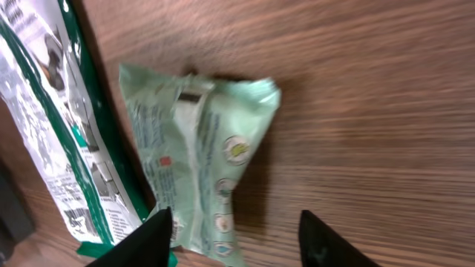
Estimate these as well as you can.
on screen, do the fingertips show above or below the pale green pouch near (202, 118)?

Below

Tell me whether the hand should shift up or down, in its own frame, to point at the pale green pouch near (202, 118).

Up

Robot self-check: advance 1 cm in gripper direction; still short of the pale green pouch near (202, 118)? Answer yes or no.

Yes

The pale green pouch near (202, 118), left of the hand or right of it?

left

